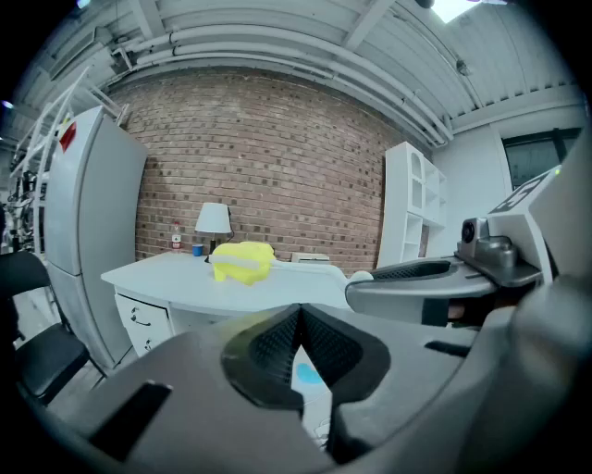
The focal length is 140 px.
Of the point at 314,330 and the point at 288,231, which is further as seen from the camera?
the point at 288,231

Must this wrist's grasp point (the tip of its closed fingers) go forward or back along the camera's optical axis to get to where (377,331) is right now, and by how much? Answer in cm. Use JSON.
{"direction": "back", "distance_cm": 5.5}

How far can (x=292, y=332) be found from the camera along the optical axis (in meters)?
0.095

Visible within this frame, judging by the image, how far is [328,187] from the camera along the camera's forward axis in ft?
3.613

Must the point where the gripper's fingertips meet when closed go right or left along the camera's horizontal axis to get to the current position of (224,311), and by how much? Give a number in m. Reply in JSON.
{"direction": "left", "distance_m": 0.235}

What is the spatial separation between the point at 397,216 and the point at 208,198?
150.2cm

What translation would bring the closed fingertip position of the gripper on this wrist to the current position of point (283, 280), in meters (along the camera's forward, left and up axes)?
(0.570, 0.075, -0.172)

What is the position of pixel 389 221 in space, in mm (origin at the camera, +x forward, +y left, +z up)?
(1130, -840, 120)

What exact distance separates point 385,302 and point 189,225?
3.729 ft

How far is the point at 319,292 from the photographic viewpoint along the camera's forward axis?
23.05 inches

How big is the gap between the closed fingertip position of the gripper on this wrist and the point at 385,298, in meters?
0.060

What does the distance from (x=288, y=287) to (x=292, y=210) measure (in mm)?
606

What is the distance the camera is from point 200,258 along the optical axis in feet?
2.634

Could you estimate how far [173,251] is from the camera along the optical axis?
79.0 cm

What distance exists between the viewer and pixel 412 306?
0.068 m

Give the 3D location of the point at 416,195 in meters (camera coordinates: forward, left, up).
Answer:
(1.022, -1.089, 0.356)

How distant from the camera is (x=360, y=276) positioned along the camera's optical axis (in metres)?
0.114

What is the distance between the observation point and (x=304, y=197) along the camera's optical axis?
105.7cm

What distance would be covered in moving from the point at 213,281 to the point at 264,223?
554 mm

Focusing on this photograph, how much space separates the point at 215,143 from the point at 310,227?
972 millimetres

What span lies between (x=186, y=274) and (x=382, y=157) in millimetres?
1868

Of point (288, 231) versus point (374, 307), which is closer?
point (374, 307)

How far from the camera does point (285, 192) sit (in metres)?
1.015

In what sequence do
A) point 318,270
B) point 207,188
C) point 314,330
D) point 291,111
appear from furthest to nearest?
1. point 291,111
2. point 207,188
3. point 318,270
4. point 314,330

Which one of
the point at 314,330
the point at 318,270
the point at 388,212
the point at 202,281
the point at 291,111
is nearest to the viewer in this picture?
the point at 314,330

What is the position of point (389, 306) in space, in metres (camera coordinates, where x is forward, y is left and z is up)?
(0.081, -0.065, -0.050)

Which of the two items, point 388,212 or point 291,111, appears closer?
point 291,111
